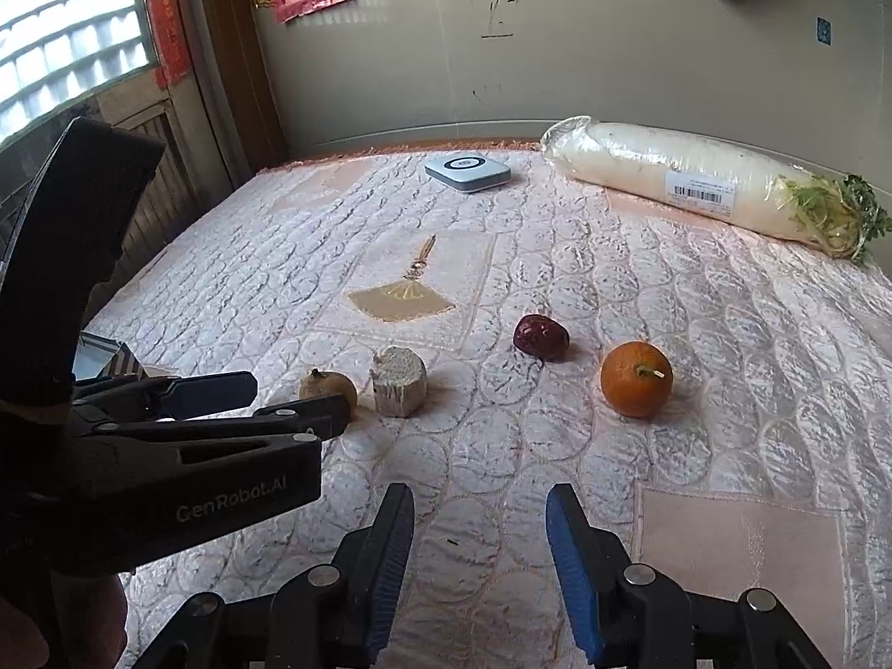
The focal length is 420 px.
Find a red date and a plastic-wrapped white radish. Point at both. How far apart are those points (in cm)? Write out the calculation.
Red date: at (538, 336), depth ≈ 20.2 cm
Plastic-wrapped white radish: at (745, 187), depth ≈ 24.8 cm
Gap across the image ≈ 22.7 cm
Depth gap = 24.8 - 20.2 = 4.6 cm
Total distance = sqrt(gap across the image^2 + depth gap^2) = sqrt(22.7^2 + 4.6^2) = 23.2 cm
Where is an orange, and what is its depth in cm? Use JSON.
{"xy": [636, 373], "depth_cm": 16.2}
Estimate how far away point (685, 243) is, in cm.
27.6
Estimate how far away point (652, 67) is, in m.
0.460
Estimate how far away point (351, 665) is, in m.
0.064
